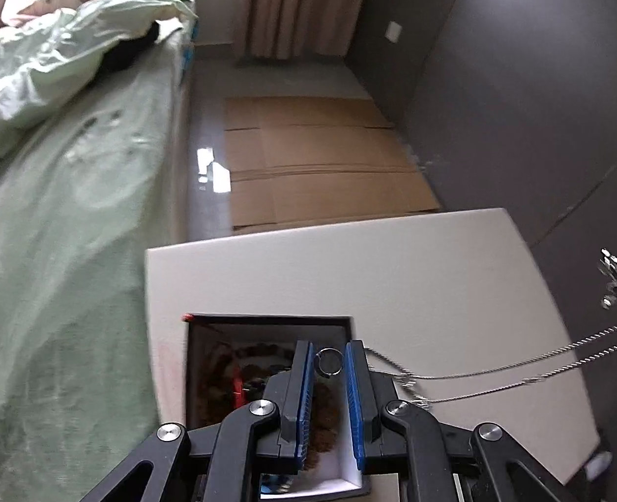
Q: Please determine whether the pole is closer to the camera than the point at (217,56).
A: The camera can't see the pole from here.
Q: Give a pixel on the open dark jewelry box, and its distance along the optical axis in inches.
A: (270,346), 8 inches
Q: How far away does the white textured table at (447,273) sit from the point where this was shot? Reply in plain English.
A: In this image, the depth of the white textured table at (447,273) is roughly 11 inches.
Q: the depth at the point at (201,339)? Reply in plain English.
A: The camera depth at the point at (201,339) is 7 inches.
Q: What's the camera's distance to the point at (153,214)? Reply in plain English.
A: The point at (153,214) lies at roughly 13 inches from the camera.
